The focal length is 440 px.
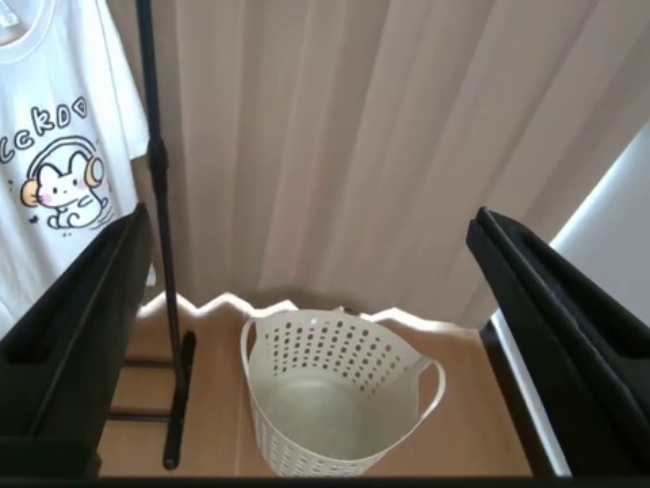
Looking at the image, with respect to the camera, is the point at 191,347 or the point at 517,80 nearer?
the point at 517,80

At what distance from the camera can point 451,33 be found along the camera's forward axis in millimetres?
823

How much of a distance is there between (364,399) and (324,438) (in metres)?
0.152

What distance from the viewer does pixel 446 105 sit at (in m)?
0.918

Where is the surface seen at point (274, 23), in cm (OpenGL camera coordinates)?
(-9.5, 40.6, -79.8)

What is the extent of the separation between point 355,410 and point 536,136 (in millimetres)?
818

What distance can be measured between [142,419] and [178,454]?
0.437 ft

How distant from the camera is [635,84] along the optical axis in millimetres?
901

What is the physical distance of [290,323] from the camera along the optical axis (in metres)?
1.213

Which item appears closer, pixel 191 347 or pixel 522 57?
pixel 522 57

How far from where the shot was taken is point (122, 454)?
1.039 meters

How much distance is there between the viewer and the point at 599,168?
1.041m

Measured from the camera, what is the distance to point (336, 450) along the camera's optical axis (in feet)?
3.789

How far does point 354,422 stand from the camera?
120.6 centimetres

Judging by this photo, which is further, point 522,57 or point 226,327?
point 226,327

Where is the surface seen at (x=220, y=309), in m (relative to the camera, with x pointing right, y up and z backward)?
(-0.341, -0.212, -1.391)

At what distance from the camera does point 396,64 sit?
2.822 feet

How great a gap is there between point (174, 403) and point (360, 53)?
3.192 ft

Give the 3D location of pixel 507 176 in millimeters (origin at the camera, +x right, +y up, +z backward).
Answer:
(416, 155, -1053)

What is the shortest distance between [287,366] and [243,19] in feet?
2.867

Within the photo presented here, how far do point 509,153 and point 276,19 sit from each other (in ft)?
1.894
